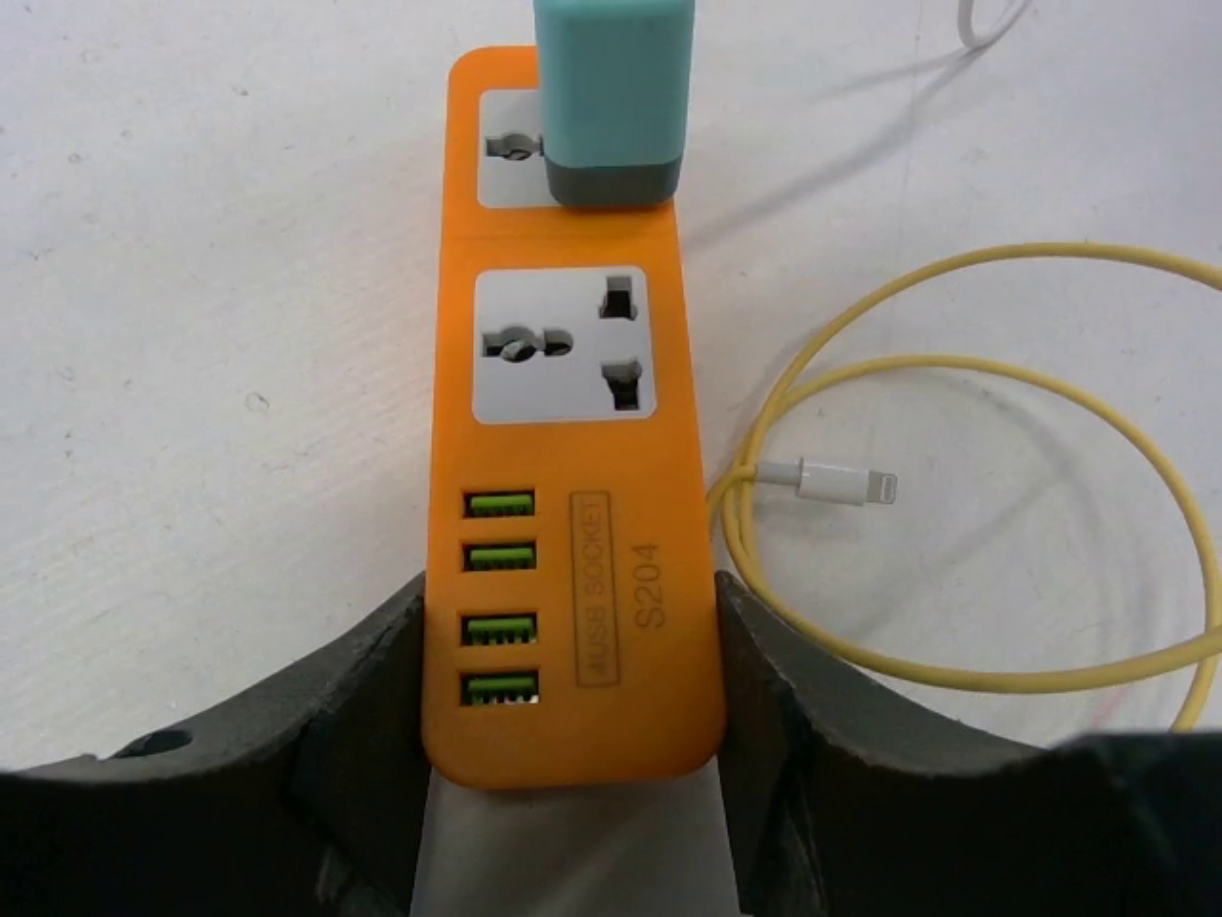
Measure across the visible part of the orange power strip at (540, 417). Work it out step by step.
Real size ≈ 4.7 cm
Endpoints: (432, 417), (695, 417)
Apparent size = 695 - 432 = 263 px
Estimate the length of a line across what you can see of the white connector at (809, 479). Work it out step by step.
Real size ≈ 3.4 cm
Endpoints: (755, 471), (897, 493)
Apparent size = √((897 - 755)² + (493 - 471)²) = 144 px
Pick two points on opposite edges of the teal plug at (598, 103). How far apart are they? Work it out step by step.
Real size ≈ 2.6 cm
Endpoints: (541, 103), (688, 103)
Apparent size = 688 - 541 = 147 px
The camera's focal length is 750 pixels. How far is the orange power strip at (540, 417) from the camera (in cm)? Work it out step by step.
Distance from the camera = focal length · real size / apparent size = 750 · 4.7 / 263 = 13.4 cm
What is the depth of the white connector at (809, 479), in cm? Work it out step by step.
Distance from the camera = focal length · real size / apparent size = 750 · 3.4 / 144 = 17.7 cm
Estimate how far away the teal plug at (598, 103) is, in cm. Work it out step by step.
Distance from the camera = focal length · real size / apparent size = 750 · 2.6 / 147 = 13.3 cm
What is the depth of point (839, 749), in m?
0.07
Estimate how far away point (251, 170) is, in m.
0.19
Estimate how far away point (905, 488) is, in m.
0.17
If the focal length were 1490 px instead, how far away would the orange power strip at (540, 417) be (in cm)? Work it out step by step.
Distance from the camera = focal length · real size / apparent size = 1490 · 4.7 / 263 = 26.6 cm
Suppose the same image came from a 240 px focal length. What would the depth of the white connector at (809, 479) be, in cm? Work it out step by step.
Distance from the camera = focal length · real size / apparent size = 240 · 3.4 / 144 = 5.7 cm
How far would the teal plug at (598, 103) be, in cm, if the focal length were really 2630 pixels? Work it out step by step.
Distance from the camera = focal length · real size / apparent size = 2630 · 2.6 / 147 = 46.5 cm
